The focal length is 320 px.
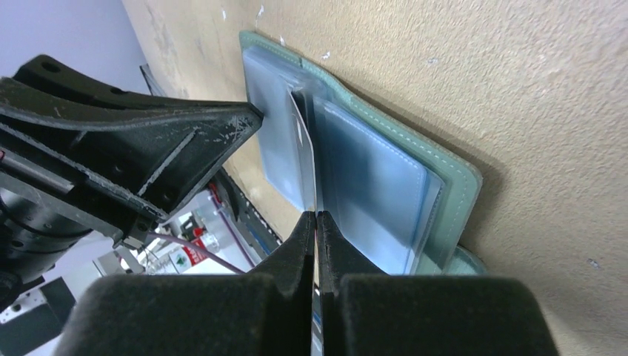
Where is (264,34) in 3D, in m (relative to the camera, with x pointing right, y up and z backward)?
(-0.031, 0.081, -0.174)

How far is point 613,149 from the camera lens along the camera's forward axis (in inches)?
2.74

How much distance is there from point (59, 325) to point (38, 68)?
127.9cm

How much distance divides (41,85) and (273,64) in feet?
0.390

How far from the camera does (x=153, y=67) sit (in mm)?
537

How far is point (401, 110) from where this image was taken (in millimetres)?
117

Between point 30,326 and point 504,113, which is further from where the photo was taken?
point 30,326

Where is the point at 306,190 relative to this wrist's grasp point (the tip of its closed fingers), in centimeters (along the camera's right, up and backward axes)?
(-0.6, 1.1, -3.0)

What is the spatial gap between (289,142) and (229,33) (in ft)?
0.322

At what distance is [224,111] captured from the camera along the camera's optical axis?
173 millimetres

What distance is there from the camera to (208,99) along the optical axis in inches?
13.08

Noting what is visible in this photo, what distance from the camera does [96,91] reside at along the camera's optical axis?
0.173m

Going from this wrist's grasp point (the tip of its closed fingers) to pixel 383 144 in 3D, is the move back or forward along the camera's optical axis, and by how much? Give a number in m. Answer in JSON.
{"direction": "back", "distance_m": 0.033}

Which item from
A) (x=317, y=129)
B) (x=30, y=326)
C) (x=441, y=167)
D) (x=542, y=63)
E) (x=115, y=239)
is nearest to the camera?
(x=542, y=63)

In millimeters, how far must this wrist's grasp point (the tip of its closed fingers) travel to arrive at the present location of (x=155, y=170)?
97

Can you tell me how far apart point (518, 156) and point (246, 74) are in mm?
146

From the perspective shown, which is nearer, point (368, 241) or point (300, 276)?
point (300, 276)

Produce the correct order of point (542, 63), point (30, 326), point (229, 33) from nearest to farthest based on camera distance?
point (542, 63) < point (229, 33) < point (30, 326)

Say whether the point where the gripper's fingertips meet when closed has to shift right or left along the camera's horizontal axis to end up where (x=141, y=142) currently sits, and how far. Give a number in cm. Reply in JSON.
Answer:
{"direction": "left", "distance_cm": 9.5}

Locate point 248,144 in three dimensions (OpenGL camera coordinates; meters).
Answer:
(-0.065, 0.036, -0.292)

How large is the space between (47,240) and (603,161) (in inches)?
10.26

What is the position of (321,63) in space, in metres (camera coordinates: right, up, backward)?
(0.001, 0.054, -0.143)

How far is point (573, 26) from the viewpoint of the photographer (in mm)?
66

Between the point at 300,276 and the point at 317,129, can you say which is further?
the point at 317,129

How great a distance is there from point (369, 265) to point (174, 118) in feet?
0.439

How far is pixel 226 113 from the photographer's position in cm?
17.3

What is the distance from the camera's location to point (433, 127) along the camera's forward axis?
4.26 inches
